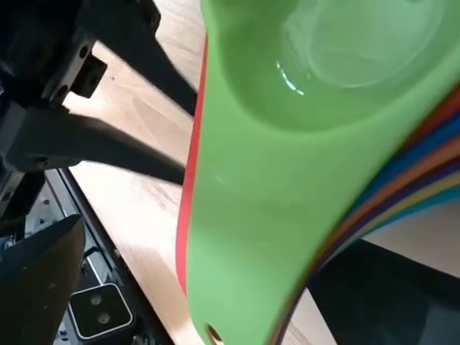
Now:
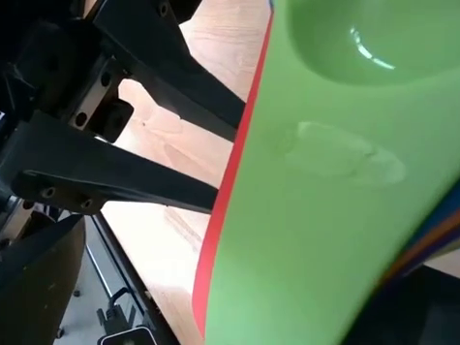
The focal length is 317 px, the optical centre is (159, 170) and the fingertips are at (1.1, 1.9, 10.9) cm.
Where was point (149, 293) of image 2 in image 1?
[118, 251]
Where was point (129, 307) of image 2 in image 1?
[98, 265]
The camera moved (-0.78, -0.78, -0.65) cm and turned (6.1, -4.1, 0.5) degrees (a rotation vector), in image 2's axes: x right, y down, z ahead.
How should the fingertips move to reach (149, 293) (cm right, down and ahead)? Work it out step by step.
Same point in image 1: (118, 251)
Lens distortion: small
With the camera's turn undone = (118, 251) rotated by (-6.1, 4.1, -0.5) degrees = (141, 288)
Disparity in x = 141 - 149 = -8 px, too small to triangulate
Estimated depth ≈ 29.9 cm
Right of the camera = (x - centre x) × depth / focal length = (149 - 159) × 29.9 / 317 = -0.9 cm
Down from the camera = (y - centre y) × depth / focal length = (293 - 170) × 29.9 / 317 = 11.6 cm
Offset = (right, down, depth) - fingertips = (-0.9, 11.6, 29.9) - (1.1, 1.9, 10.9) = (-2.0, 9.7, 19.0) cm
Between the fingers? no
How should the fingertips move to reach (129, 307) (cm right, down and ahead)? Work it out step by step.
Same point in image 1: (98, 265)
Lens distortion: small
With the camera's turn undone = (98, 265) rotated by (-6.1, 4.1, -0.5) degrees = (120, 302)
Disparity in x = 120 - 129 = -9 px, too small to triangulate
Estimated depth ≈ 30.6 cm
Right of the camera = (x - centre x) × depth / focal length = (129 - 159) × 30.6 / 317 = -2.9 cm
Down from the camera = (y - centre y) × depth / focal length = (307 - 170) × 30.6 / 317 = 13.2 cm
Offset = (right, down, depth) - fingertips = (-2.9, 13.2, 30.6) - (1.1, 1.9, 10.9) = (-4.0, 11.3, 19.7) cm
Between the fingers? no
